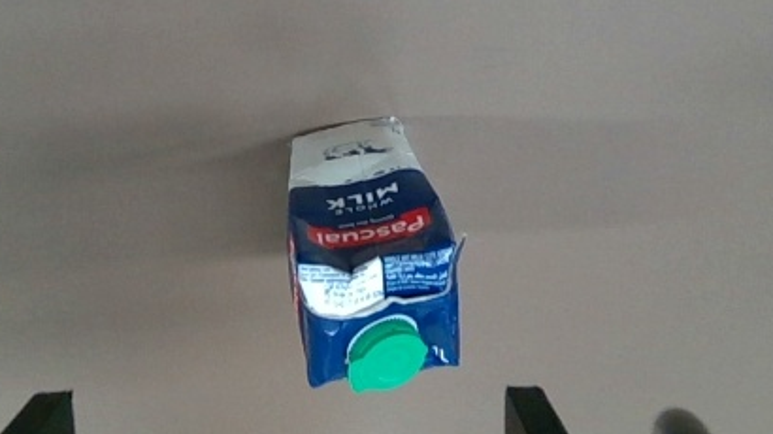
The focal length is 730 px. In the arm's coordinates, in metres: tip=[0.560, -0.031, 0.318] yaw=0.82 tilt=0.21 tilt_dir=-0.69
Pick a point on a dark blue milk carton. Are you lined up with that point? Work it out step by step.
Dark blue milk carton: at (374, 250)
Spot straight below the gripper: (308, 65)
Gap right in the picture ≈ 0.029 m
Gap up in the picture ≈ -0.037 m
Picture right, in the arm's axes = (cos(yaw), sin(yaw)) = (cos(0.82), sin(0.82)) = (0.682, 0.731)
Picture up, in the arm's axes = (-sin(yaw), cos(yaw)) = (-0.731, 0.682)
Move = gap right * picture right + gap up * picture up = 0.029 * (0.682, 0.731) + (-0.037) * (-0.731, 0.682) = (0.047, -0.004) m
New position = tip + move = (0.560, -0.031) + (0.047, -0.004) = (0.607, -0.035) m
Distance to move = sqrt(0.047^2 + (-0.004)^2) = 0.047 m
Lined up (within 0.02 m)? 0.047 >= 0.02, so no
